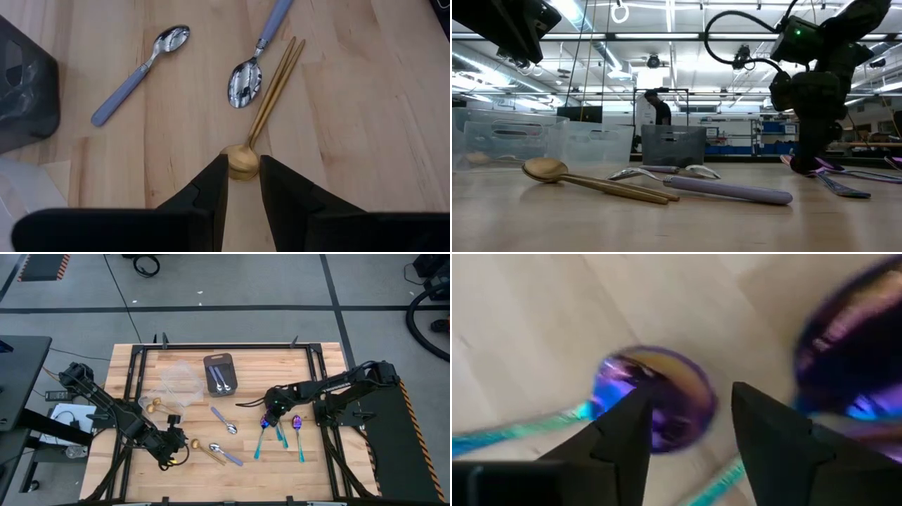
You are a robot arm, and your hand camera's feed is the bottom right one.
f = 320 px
fingertips to the bowl at (x=660, y=395) along approach axis ... 6 millimeters.
TCP lateral offset to the bowl at (x=660, y=395) ... Left by 12 millimeters.
